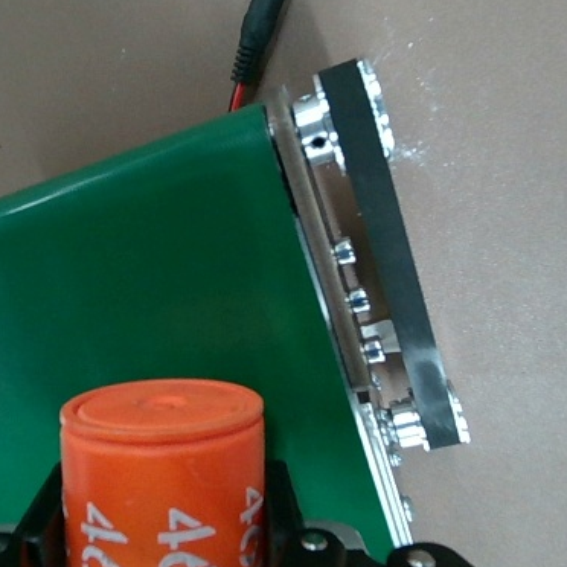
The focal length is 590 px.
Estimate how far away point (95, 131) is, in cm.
22.8
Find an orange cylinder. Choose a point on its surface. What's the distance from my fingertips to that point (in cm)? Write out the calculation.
Where the fingertips would meet: pixel (172, 493), depth ≈ 16.4 cm
Orange cylinder: pixel (162, 454), depth ≈ 11.4 cm
Ahead = object depth - fingertip depth = 11.4 - 16.4 = -5.0 cm
Right of the fingertips ≈ 0.1 cm
Down from the fingertips ≈ -2.7 cm
Total distance = sqrt(ahead^2 + right^2 + down^2) = sqrt((-5.0)^2 + 0.1^2 + (-2.7)^2) = 5.7 cm
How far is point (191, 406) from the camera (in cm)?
13.5
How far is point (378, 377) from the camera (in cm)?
18.5
